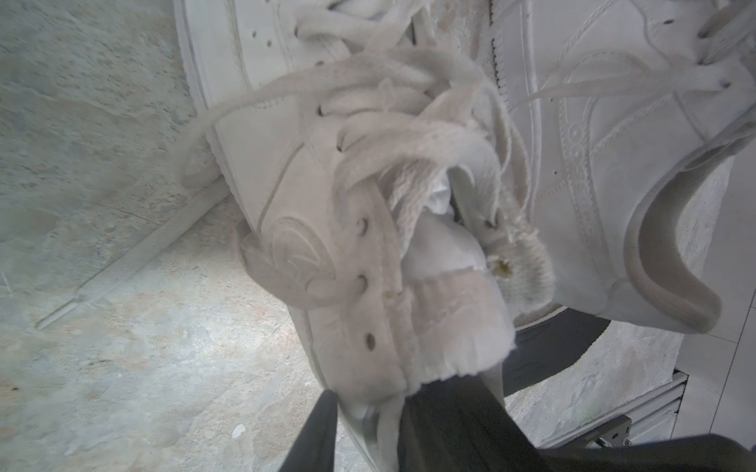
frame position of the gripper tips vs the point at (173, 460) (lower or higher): Higher.
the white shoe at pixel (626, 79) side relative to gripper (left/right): Right.
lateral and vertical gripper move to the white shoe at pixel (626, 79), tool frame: 4.8 in to the right, 3.9 in up.
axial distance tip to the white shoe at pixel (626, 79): 3.2 in.
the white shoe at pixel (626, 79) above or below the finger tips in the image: Above.
